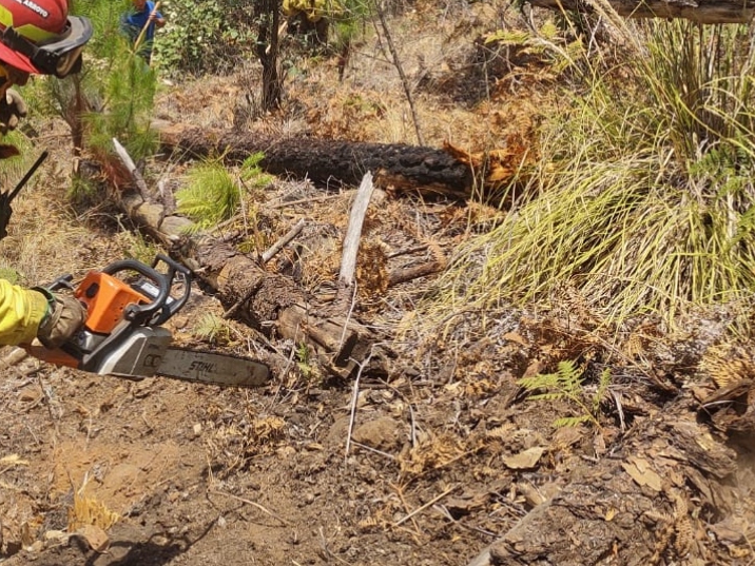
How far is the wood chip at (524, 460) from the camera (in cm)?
305.9
